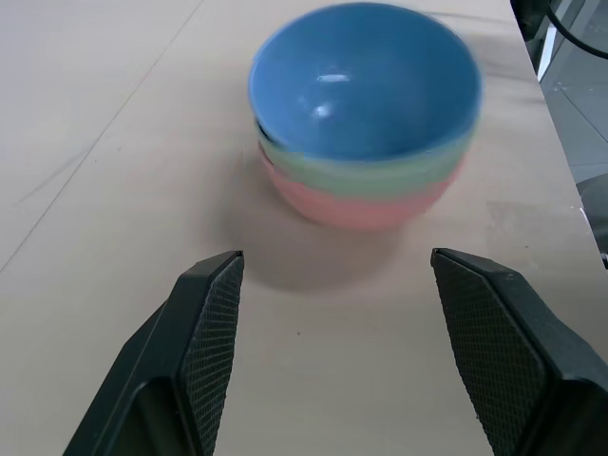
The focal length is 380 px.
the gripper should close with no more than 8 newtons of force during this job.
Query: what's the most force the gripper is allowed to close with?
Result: 8 newtons
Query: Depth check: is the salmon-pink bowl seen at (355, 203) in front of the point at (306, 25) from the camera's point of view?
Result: yes
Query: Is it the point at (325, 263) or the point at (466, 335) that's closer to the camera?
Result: the point at (466, 335)
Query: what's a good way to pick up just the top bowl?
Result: pinch its rim gently and lift it straight up so the bowls under it stay put.
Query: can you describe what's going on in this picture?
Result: a stack of nested bowls sits on a pale tabletop, with a blue one on top, a pale green one in the middle and a pink one at the bottom. dark gripper parts show along the lower edge, and the top bowl looks empty. there's a bit of dark cable in the upper right corner.
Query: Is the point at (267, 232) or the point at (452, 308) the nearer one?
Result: the point at (452, 308)
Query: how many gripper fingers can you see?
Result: two fingers
